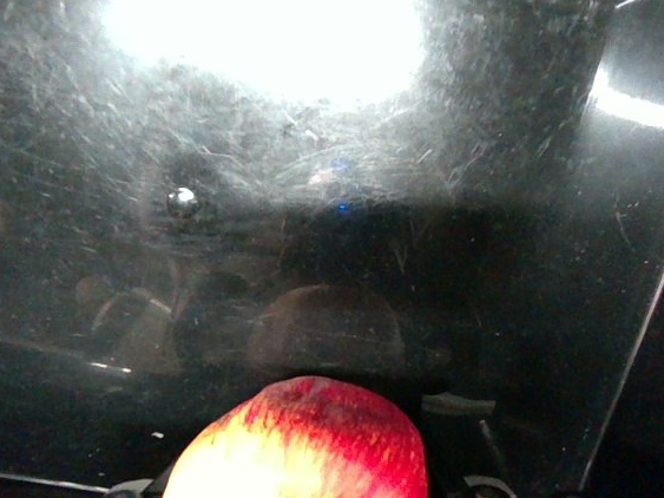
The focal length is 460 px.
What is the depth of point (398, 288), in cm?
14.4
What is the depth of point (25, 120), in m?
0.13
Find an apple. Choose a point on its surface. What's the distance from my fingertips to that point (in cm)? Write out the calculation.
Where the fingertips would meet: at (318, 445), depth ≈ 16.4 cm
Apple: at (310, 467), depth ≈ 9.8 cm
Forward = object depth − fingertip depth = 9.8 − 16.4 = -6.6 cm
Right of the fingertips ≈ 0.3 cm
Down from the fingertips ≈ -2.1 cm
Distance = √(forward² + right² + down²) = √((-6.6)² + 0.3² + (-2.1)²) = 6.9 cm
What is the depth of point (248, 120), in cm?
13.1
